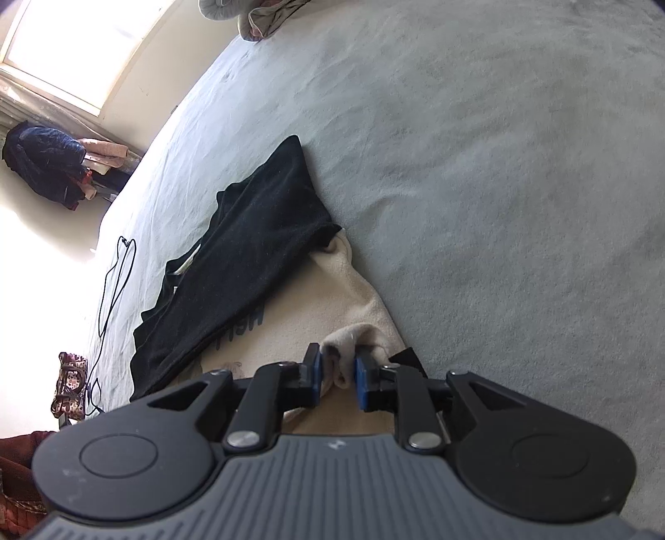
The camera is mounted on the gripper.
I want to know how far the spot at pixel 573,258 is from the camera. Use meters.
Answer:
0.118 m
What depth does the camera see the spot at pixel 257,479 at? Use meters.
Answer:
0.046 m
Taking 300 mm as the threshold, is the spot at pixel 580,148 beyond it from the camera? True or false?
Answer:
false
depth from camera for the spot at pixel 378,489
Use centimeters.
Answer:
4.4 cm
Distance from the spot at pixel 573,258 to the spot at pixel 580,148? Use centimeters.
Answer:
6.9 cm
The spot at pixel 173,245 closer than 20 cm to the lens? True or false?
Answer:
false
